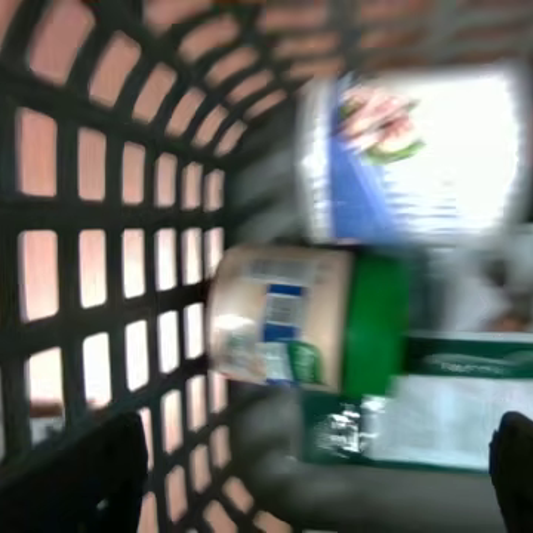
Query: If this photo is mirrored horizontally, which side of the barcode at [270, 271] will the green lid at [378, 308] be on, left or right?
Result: left
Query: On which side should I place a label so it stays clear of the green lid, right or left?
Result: left
